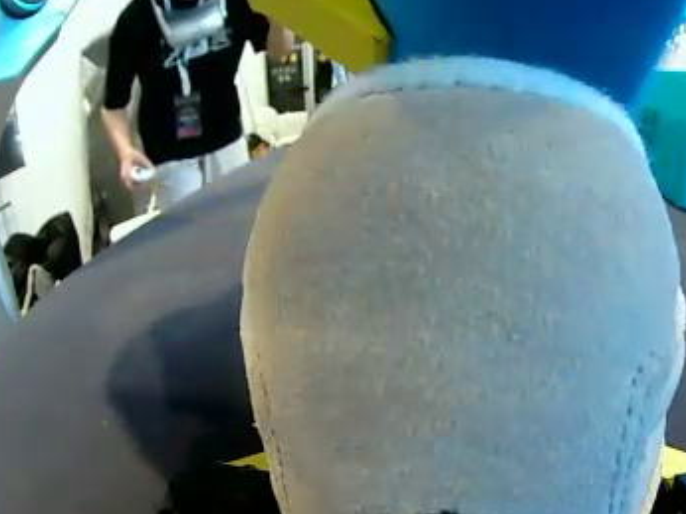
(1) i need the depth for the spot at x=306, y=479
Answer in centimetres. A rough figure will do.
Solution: 6
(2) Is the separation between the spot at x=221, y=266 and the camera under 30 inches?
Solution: Yep
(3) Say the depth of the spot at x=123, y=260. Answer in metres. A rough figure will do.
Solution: 0.40
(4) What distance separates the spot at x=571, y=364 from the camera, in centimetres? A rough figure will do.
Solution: 4
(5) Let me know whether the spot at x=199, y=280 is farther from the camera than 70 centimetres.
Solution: Nope
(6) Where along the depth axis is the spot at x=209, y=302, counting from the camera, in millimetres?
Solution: 279
